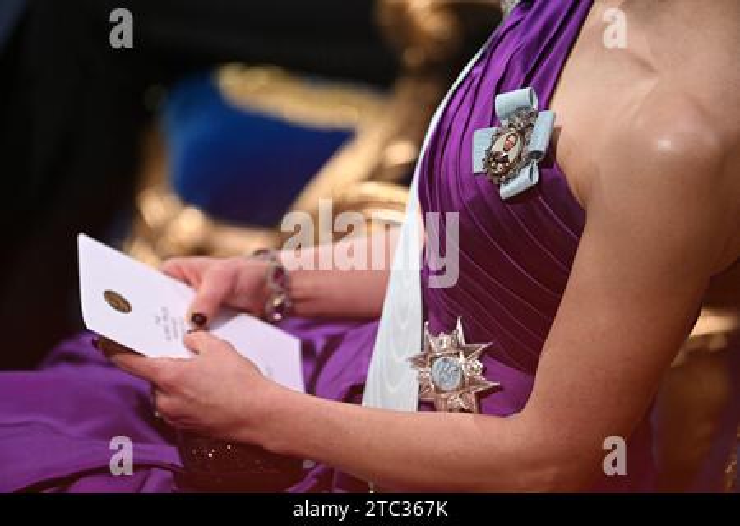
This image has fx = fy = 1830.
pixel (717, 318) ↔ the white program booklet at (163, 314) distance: 0.45 metres
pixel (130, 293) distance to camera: 1.48 metres
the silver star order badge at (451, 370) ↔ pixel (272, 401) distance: 0.15 metres
